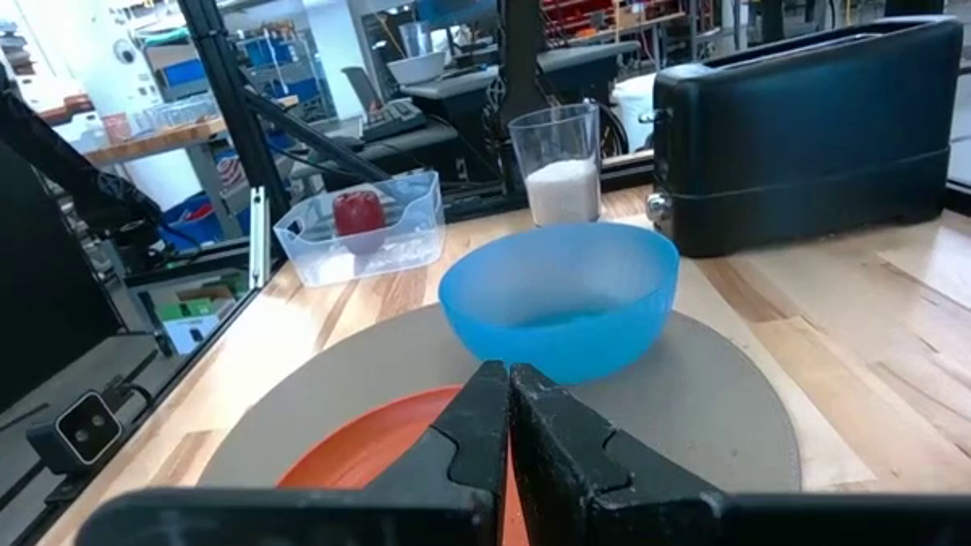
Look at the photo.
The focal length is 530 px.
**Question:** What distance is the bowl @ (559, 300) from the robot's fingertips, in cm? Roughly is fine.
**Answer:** 36

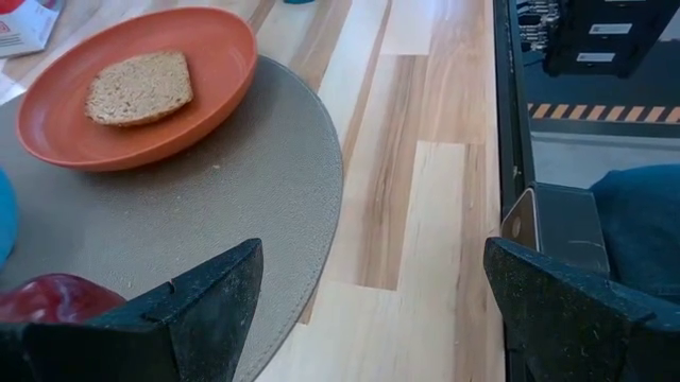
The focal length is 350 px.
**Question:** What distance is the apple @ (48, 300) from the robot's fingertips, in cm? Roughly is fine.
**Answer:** 13

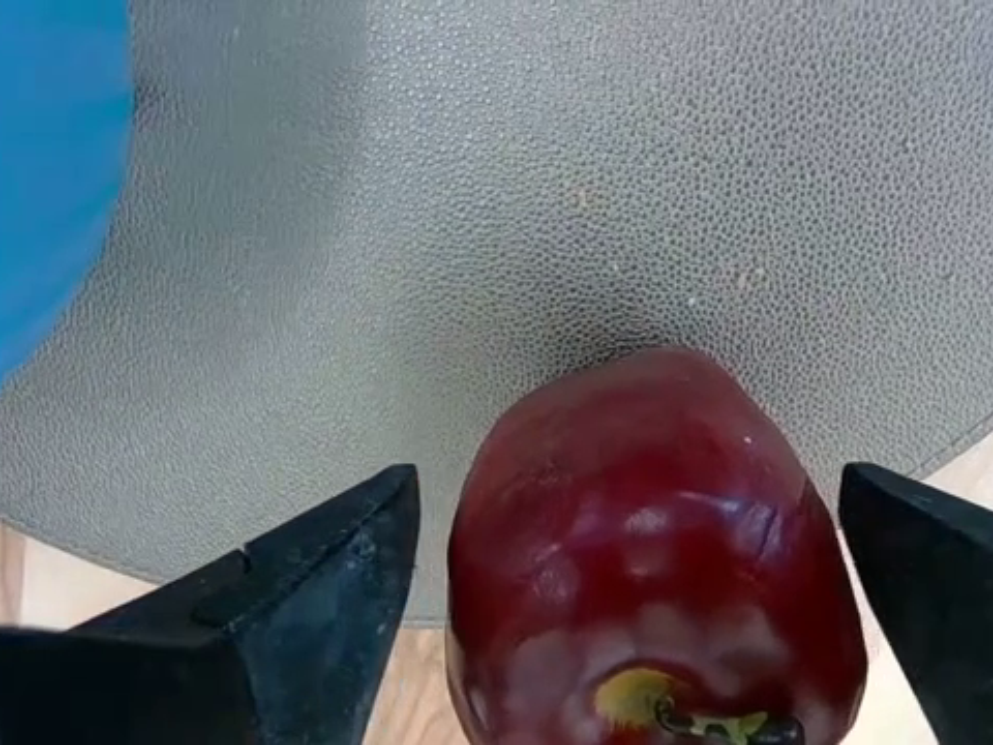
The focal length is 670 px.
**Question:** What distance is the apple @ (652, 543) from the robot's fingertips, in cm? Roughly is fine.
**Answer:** 3

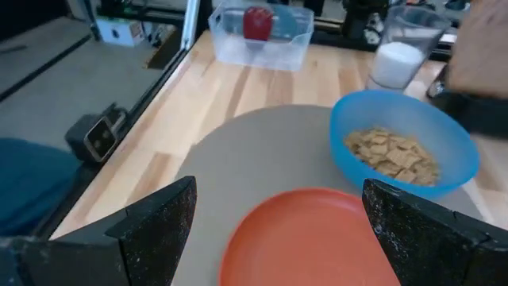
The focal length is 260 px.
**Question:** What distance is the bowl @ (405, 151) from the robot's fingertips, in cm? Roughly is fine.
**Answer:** 29

